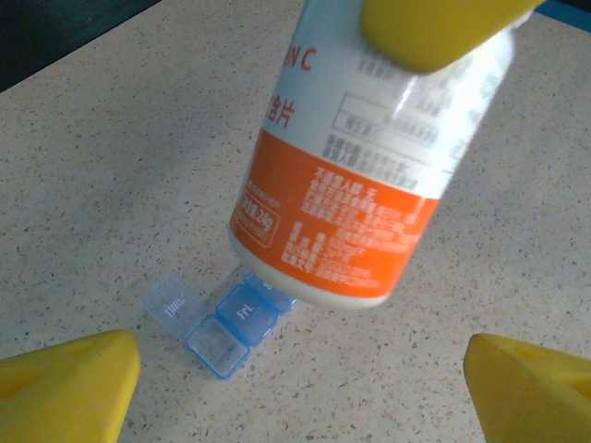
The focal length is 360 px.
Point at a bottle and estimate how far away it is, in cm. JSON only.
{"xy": [364, 137], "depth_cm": 6.3}
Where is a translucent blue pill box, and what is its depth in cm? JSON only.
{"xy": [220, 339], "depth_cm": 24.1}
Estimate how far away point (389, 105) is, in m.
0.061
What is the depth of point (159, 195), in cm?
32.1
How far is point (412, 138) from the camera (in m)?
0.064
